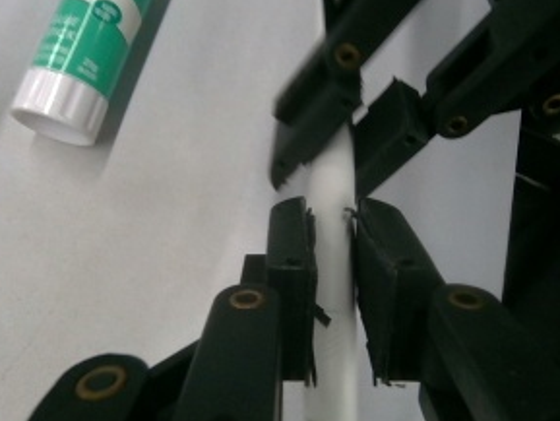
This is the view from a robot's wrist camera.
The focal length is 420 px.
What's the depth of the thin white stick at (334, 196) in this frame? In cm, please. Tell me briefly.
Close to 9.5 centimeters.
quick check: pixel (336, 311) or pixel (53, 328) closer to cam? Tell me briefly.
Should be pixel (336, 311).
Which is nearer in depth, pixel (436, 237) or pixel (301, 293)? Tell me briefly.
pixel (301, 293)
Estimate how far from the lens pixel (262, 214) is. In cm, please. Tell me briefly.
15.5 centimeters from the camera.
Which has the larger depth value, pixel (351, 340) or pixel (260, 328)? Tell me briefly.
Pixel (351, 340), by depth.
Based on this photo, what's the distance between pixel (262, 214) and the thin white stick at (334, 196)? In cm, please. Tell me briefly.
About 6.3 centimeters.
